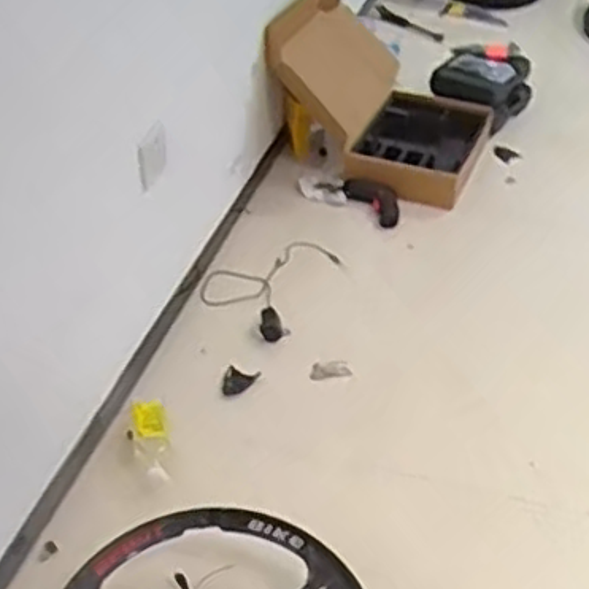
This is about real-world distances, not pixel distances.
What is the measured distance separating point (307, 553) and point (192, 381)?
1.579ft

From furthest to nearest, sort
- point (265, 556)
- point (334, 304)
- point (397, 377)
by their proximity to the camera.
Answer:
1. point (334, 304)
2. point (397, 377)
3. point (265, 556)

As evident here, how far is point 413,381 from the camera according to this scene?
157.5 cm

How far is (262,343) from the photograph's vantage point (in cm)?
167.5

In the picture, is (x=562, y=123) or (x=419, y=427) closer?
(x=419, y=427)

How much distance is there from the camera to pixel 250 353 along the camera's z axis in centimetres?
164.1

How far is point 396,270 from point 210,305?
384mm

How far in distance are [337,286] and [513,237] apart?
1.309 ft

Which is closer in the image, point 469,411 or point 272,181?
point 469,411

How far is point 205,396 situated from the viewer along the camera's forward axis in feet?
5.044

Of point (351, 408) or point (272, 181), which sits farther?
point (272, 181)

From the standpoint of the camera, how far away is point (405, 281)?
1809mm

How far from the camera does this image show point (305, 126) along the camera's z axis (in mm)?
2249

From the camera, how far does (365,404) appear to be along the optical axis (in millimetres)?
1529

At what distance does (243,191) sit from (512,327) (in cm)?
70.1

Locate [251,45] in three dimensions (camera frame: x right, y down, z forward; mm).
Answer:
(-86, -507, 1920)

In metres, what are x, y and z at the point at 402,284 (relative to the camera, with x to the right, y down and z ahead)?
(0.213, -0.018, 1.801)

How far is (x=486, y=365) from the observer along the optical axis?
63.53 inches

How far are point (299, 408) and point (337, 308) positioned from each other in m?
0.289

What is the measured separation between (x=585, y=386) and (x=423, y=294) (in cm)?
36.5

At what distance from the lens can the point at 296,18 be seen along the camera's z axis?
211.4 cm

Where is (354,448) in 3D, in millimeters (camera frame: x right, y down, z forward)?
(96, 244, 1431)

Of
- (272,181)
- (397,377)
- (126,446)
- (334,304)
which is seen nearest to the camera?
(126,446)
